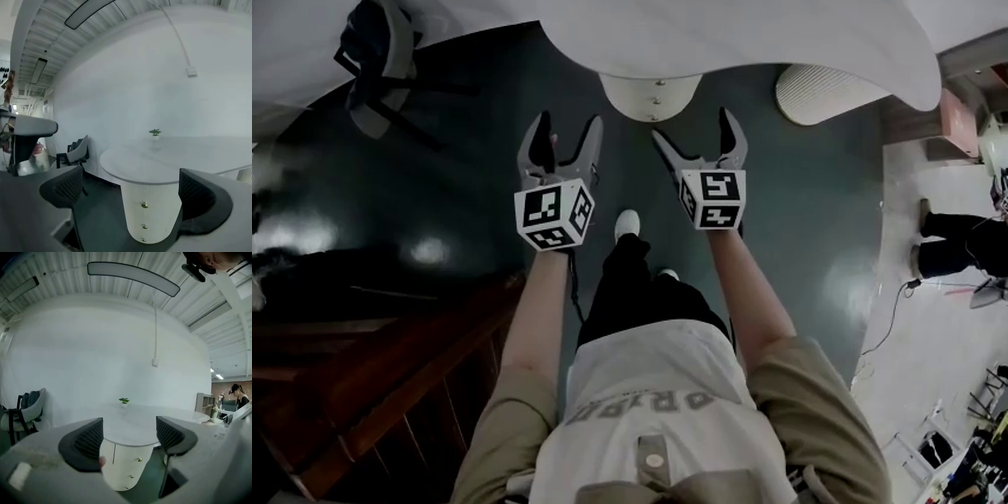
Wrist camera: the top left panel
Straight-line distance, the spot at pixel (x=78, y=137) to the little plant seen at (x=155, y=132): 128 cm.
Straight-line distance, the spot at pixel (x=140, y=87) to the spot at pixel (x=77, y=55): 170 cm.
Straight-line distance, the spot at pixel (x=92, y=189) to the spot at pixel (x=111, y=60): 175 cm.
Straight-line distance, the spot at pixel (x=172, y=83) to the spot at pixel (x=165, y=161): 68 cm.
Between the spot at pixel (x=92, y=189) and the little plant seen at (x=155, y=132), the one that lies farther from the camera is the spot at pixel (x=92, y=189).
In this image, the depth of the spot at pixel (x=77, y=55) is roughly 137 cm.
